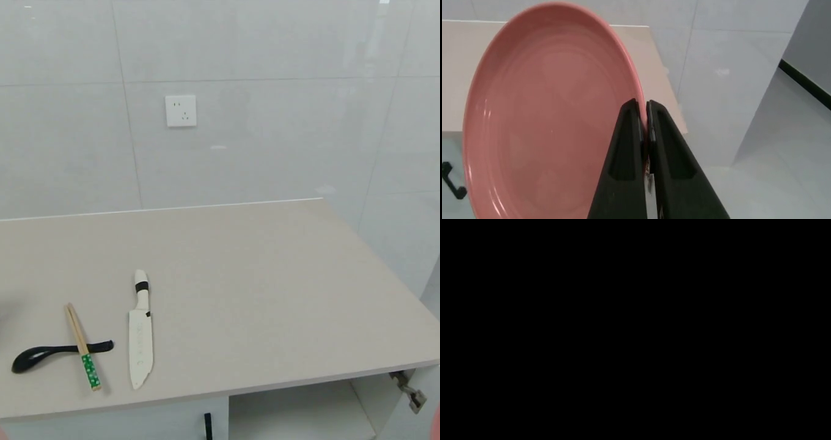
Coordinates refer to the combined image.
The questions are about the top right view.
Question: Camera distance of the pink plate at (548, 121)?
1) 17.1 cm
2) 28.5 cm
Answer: 1) 17.1 cm

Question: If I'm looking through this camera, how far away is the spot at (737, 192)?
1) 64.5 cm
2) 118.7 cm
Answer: 2) 118.7 cm

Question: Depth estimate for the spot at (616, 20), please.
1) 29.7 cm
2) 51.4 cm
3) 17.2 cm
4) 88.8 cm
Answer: 4) 88.8 cm

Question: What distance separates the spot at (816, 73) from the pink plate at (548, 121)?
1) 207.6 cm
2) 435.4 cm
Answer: 1) 207.6 cm

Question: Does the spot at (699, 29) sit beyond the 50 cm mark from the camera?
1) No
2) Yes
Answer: 2) Yes

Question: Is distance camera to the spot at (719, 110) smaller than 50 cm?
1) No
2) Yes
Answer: 1) No

